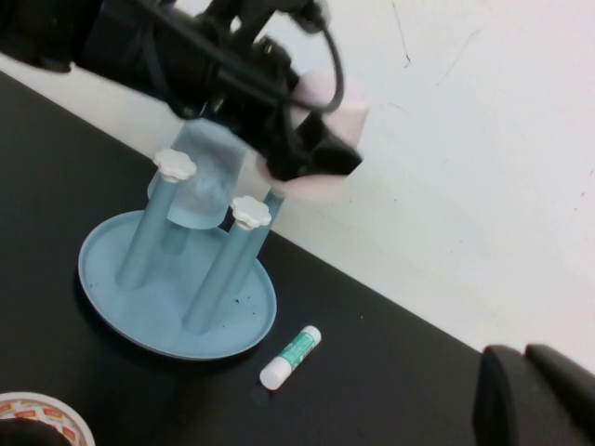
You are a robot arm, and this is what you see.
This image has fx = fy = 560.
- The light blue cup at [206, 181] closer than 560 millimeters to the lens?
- yes
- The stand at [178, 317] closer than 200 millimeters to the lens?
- no
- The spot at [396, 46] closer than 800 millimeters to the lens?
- yes
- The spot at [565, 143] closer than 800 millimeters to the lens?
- yes
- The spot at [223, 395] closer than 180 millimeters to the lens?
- no
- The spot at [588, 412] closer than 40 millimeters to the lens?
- no
